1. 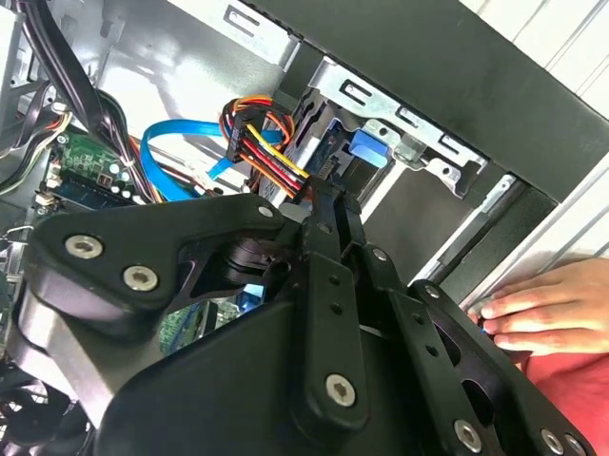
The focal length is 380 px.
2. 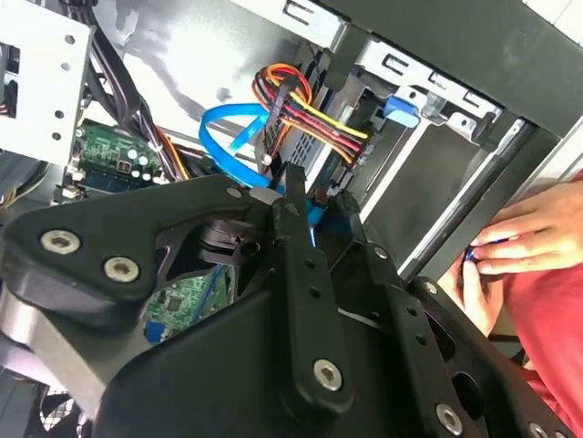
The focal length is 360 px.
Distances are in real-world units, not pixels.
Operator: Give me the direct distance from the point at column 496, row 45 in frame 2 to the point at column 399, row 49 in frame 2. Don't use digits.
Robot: four centimetres
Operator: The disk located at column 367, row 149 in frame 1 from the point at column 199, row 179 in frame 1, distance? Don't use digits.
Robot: fifteen centimetres
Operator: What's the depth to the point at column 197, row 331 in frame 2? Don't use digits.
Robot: seven centimetres
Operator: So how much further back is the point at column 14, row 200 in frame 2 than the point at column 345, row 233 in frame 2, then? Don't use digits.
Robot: seventeen centimetres
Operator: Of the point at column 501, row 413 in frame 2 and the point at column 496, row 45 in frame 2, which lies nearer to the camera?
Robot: the point at column 501, row 413 in frame 2
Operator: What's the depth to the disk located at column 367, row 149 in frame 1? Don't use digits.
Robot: sixteen centimetres
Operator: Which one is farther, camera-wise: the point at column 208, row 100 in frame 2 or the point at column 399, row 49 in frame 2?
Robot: the point at column 208, row 100 in frame 2
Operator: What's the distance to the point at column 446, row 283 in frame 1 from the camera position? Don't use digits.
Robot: eighteen centimetres
